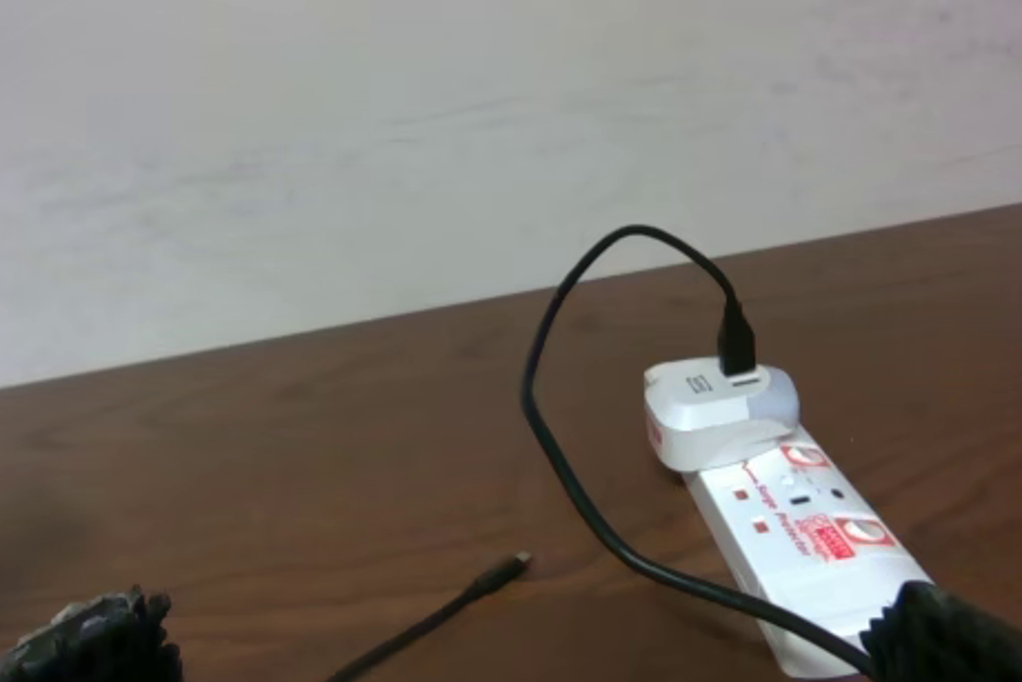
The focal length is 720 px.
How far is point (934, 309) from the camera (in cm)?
48.4
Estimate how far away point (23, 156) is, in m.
0.527
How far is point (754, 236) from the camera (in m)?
0.612
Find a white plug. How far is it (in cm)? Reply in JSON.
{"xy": [718, 418], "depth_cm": 33.0}
